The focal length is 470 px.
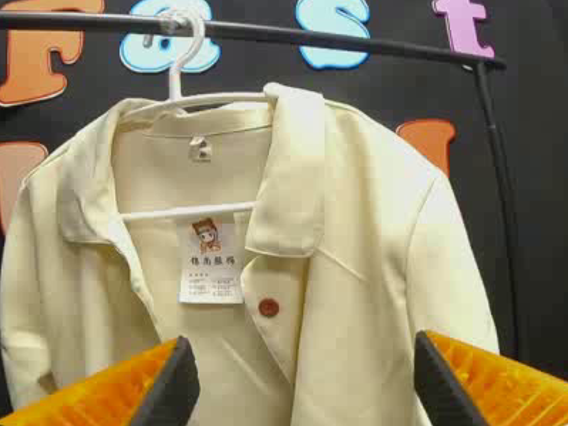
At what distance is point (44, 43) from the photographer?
0.916m

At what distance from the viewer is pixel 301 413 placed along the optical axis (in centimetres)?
32.2

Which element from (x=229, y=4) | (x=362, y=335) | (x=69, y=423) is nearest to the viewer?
(x=69, y=423)

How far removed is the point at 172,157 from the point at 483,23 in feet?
4.080

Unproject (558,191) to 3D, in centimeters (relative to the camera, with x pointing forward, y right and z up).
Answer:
(121.6, 83.6, 3.8)

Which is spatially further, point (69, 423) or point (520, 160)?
point (520, 160)

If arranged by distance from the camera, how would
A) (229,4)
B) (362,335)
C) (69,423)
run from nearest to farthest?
1. (69,423)
2. (362,335)
3. (229,4)

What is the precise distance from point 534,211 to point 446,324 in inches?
43.50

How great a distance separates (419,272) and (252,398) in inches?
8.39

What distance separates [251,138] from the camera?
37.4 centimetres

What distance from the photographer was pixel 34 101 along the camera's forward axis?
0.924 metres

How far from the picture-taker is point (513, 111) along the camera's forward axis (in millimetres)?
1202

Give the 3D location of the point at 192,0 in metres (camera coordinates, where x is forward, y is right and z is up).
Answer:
(1.039, -0.242, 0.610)

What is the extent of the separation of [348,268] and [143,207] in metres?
0.192

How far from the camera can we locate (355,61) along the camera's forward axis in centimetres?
113.7

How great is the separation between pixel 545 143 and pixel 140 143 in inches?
49.53

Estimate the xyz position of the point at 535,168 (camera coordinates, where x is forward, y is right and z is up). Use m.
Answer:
(1.203, 0.747, 0.119)

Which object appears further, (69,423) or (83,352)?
(83,352)

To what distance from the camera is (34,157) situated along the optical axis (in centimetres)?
92.0

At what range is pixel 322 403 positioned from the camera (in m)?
0.319

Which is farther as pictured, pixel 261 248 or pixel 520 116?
pixel 520 116

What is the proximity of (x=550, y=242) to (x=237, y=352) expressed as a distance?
3.785ft

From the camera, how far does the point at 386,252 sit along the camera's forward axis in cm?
29.7
